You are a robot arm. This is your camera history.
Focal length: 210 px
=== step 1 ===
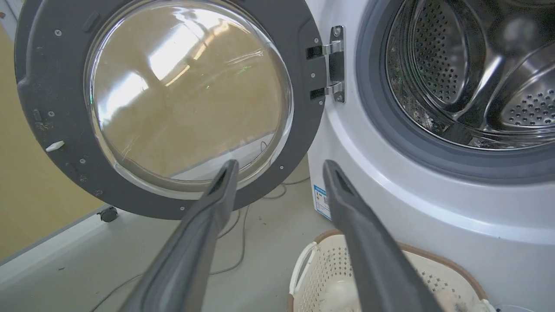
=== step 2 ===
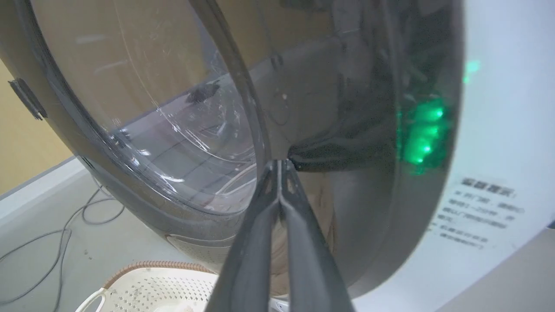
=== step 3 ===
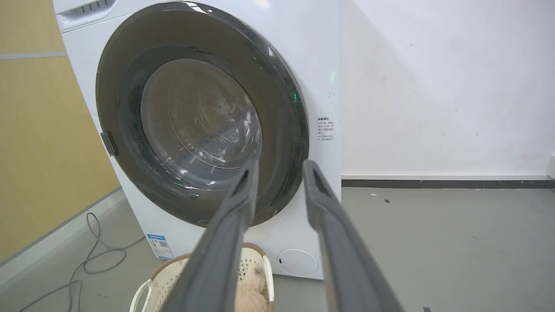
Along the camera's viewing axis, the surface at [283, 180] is 44.4 centimetres out.
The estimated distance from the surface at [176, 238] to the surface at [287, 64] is 61.4 centimetres.
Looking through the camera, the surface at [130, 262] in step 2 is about 59.0 centimetres away.
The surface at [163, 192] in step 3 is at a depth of 55.1 centimetres.
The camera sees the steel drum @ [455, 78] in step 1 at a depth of 57.9 centimetres.
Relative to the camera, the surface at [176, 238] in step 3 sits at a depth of 66.6 centimetres.
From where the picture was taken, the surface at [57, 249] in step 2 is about 63.1 centimetres away.
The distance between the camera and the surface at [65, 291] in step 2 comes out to 53.2 centimetres.
